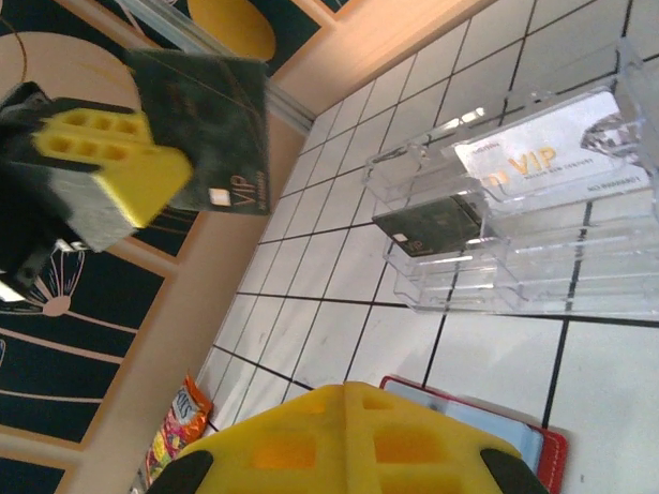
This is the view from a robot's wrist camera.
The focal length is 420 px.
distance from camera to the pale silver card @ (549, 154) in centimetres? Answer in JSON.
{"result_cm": 23.2}
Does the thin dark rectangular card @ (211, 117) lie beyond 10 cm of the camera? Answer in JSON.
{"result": true}
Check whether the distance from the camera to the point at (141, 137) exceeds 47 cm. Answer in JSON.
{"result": false}
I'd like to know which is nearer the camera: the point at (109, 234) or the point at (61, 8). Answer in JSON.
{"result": "point at (109, 234)"}
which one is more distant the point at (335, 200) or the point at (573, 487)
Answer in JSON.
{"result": "point at (335, 200)"}
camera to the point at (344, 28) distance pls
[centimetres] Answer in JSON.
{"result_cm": 69.2}
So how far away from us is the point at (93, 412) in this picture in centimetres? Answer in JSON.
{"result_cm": 71.1}
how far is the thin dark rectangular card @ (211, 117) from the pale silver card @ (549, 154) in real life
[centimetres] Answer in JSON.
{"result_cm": 17.9}
